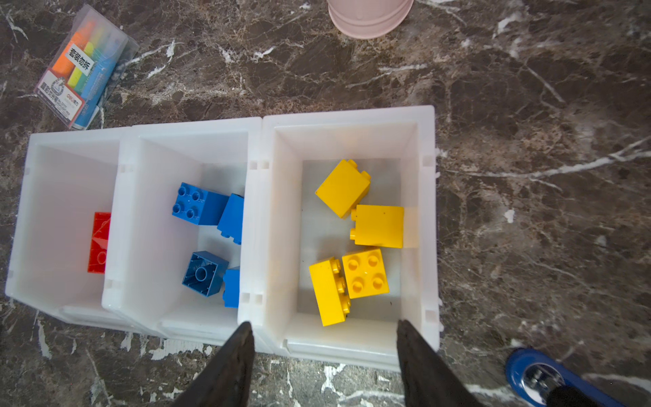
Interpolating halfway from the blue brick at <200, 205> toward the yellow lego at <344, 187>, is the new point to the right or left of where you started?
right
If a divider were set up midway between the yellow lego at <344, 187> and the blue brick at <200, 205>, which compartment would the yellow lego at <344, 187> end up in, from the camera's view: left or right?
right
